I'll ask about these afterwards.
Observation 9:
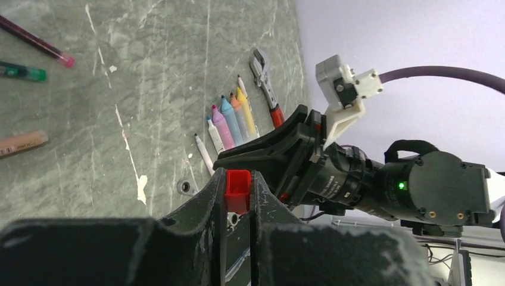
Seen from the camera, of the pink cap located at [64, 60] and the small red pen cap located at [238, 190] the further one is the pink cap.
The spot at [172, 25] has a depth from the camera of 34.1 centimetres.
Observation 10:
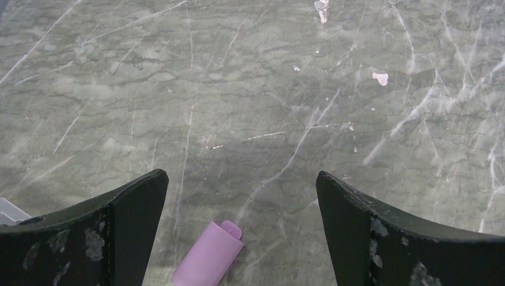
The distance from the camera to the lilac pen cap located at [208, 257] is 14.1 centimetres.
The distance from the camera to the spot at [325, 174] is 13.4 centimetres.
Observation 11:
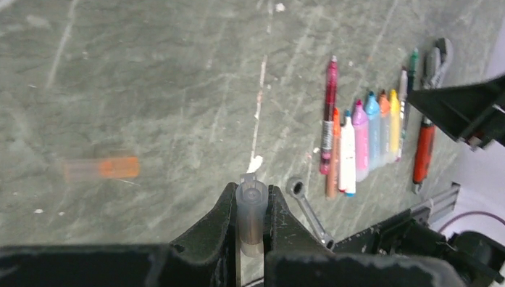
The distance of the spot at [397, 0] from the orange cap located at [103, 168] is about 33.7 centimetres.
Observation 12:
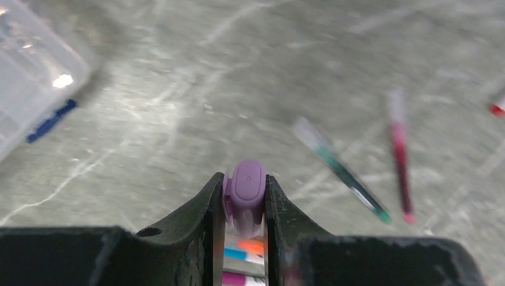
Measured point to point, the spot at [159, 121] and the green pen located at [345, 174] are 15.7 centimetres apart.
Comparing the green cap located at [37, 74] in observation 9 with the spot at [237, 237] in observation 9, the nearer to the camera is the green cap located at [37, 74] in observation 9.
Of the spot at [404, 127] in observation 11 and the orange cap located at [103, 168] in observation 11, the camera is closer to the orange cap located at [103, 168] in observation 11.
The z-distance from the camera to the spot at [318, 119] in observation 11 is 30.9 centimetres.
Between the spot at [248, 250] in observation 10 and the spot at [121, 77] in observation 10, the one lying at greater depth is the spot at [121, 77] in observation 10.
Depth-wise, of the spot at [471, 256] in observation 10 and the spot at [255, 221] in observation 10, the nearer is the spot at [471, 256] in observation 10.
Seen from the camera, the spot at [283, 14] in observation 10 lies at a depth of 21.4 centimetres.
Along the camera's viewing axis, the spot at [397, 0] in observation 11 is 33.9 centimetres out.
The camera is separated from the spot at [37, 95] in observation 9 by 21.4 centimetres.
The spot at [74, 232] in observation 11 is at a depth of 19.3 centimetres.
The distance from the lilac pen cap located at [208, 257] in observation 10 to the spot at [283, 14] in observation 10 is 19.3 centimetres.
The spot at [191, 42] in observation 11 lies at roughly 20.6 centimetres from the camera.
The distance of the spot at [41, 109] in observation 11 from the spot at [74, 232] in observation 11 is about 7.6 centimetres.
